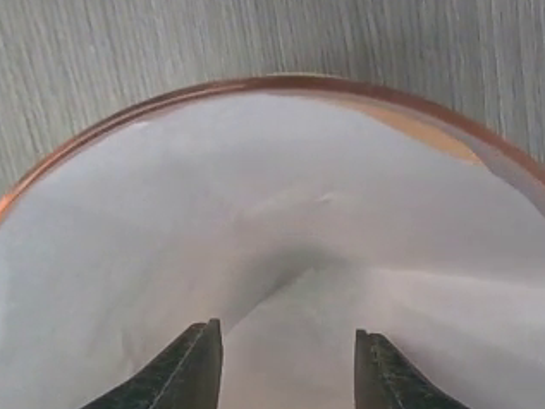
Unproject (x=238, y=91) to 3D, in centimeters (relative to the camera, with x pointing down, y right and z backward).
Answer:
(-1.5, -0.5, -9.2)

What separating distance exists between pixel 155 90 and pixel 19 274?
0.697 ft

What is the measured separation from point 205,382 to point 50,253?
0.044 meters

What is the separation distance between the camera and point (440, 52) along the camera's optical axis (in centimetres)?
30.0

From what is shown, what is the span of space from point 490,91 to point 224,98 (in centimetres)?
23.7

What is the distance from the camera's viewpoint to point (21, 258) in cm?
9.8

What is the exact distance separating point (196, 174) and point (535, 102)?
24.0 centimetres

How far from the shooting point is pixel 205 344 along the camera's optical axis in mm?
133

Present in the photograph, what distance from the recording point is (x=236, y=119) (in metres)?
0.097

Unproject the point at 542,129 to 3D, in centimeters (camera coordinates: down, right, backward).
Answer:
(-3.4, 12.3, -30.6)

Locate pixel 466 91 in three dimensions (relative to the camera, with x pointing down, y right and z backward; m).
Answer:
(-0.050, 0.087, -0.303)

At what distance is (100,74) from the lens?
0.987 feet

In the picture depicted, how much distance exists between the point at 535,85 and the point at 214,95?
0.811 feet

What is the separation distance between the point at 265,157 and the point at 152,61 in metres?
0.208

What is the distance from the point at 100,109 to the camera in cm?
30.4

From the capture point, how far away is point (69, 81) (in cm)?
30.1

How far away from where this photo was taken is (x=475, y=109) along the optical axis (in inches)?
11.99

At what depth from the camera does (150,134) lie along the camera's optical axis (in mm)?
95
